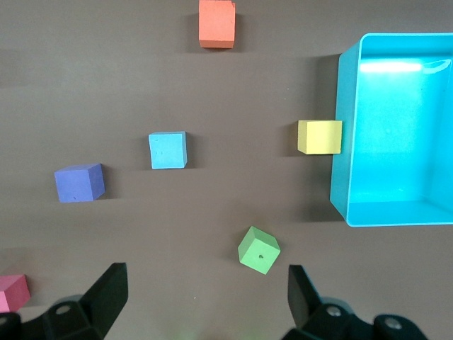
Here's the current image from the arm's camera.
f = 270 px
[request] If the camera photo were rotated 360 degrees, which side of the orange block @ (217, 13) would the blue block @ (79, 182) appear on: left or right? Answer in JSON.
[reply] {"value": "left"}
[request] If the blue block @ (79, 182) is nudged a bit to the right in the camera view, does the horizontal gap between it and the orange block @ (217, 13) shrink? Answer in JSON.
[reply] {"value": "yes"}
